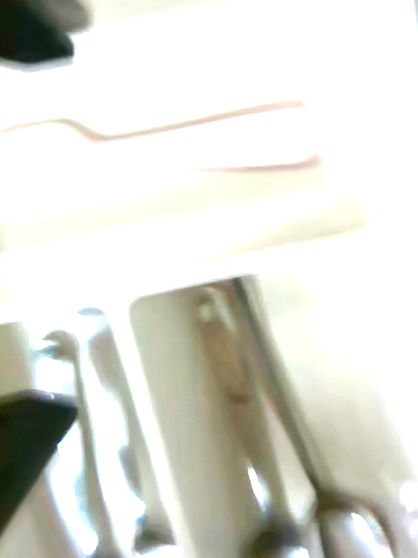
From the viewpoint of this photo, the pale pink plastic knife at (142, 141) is 19 cm away.
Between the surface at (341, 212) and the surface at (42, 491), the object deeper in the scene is the surface at (42, 491).
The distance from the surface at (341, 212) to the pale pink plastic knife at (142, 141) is 9 cm.
